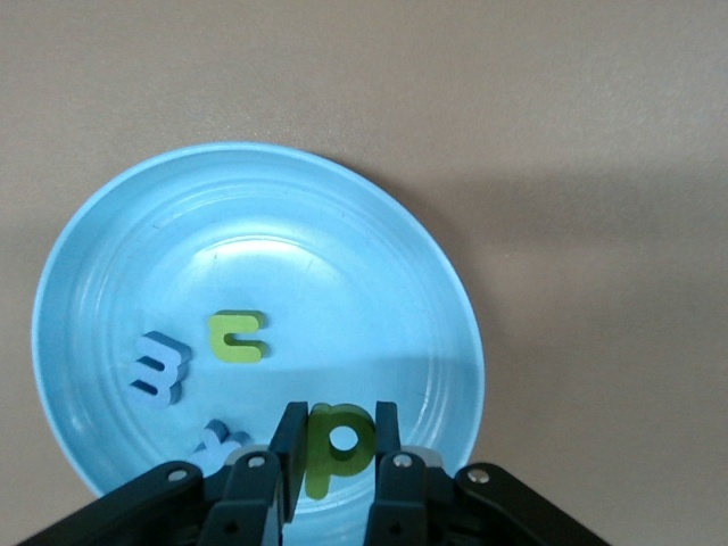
1. From where this photo was taken, how far away is the spot at [543, 69] in inches?
about 7.0 inches
2. The spot at [410, 309] closer than 10 inches to the lens?
yes
3. Where along the depth axis is the spot at [48, 249], counting from the camera in inches?
about 8.4 inches
4. The bright blue plate at [342, 228]: more than 5 inches from the lens or not?
yes
5. Guess how far the spot at [545, 249] is from the lens. Report lengths in inches.
about 7.6 inches
